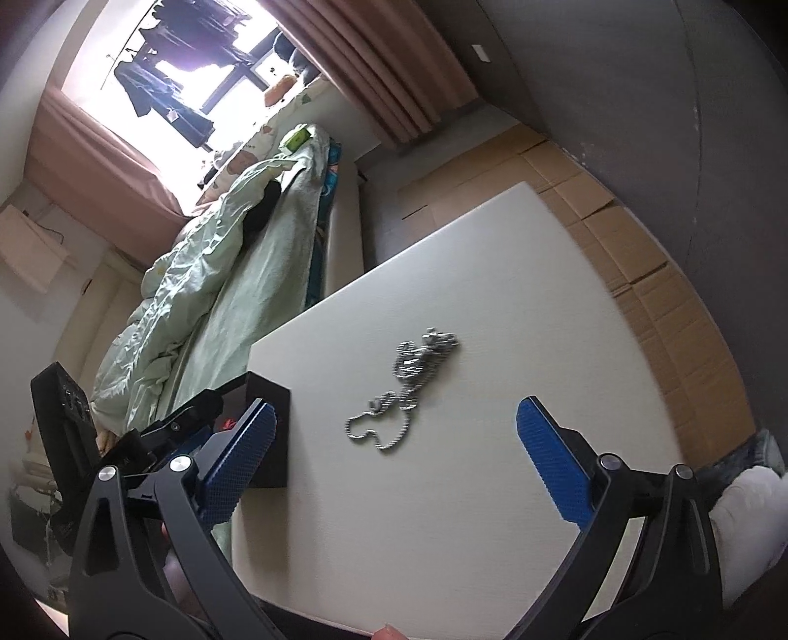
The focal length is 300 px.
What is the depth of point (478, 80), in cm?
115.0
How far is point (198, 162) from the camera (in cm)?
203.2
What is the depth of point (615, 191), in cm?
63.4
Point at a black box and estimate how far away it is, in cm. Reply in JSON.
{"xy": [247, 387], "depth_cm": 27.9}
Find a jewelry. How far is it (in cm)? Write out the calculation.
Location: (417, 365)
Edges: (369, 437), (440, 333)
Size in the image = √((440 − 369)² + (437 − 333)²) = 126 px
True size ≈ 10.4 cm
Depth = focal length × true size ÷ size in the image = 300 × 10.4 ÷ 126 = 24.8 cm
